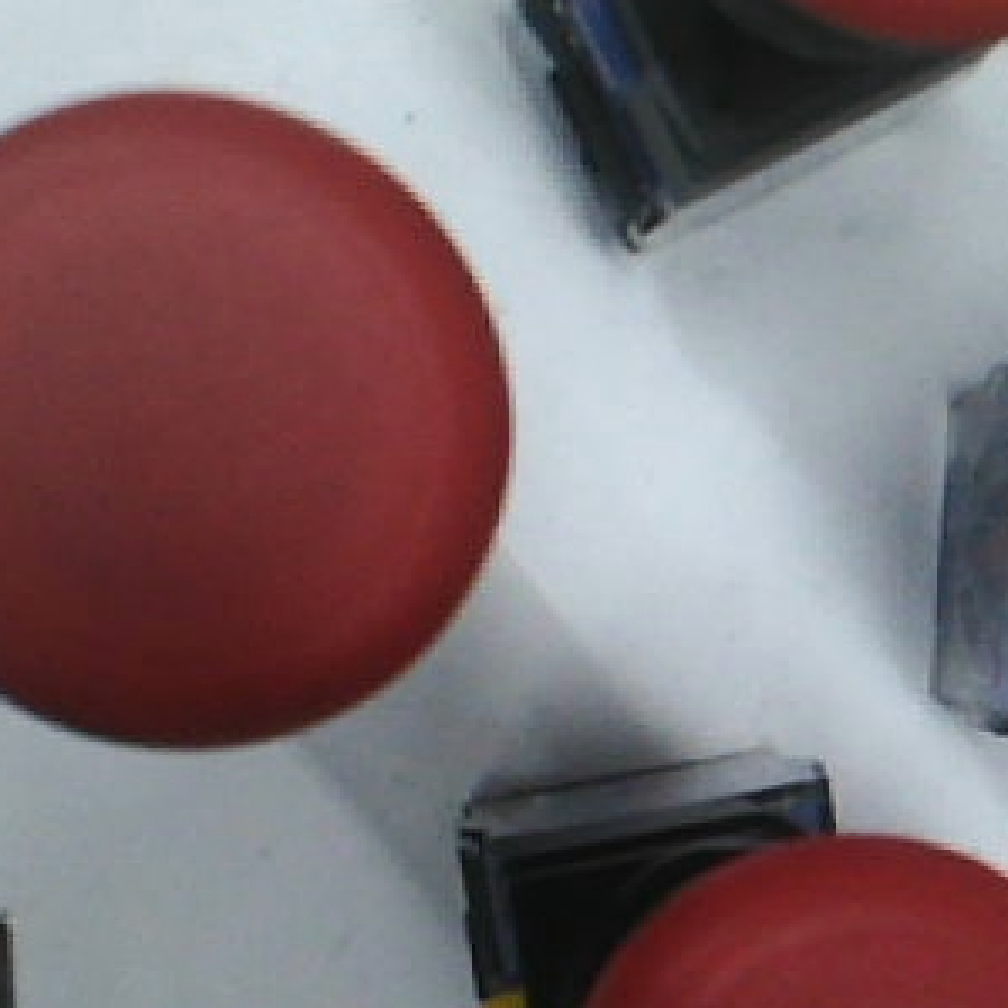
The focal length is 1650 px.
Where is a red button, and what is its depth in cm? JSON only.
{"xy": [180, 426], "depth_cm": 9.5}
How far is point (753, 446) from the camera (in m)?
0.176
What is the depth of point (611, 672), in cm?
17.6
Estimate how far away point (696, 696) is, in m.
0.177
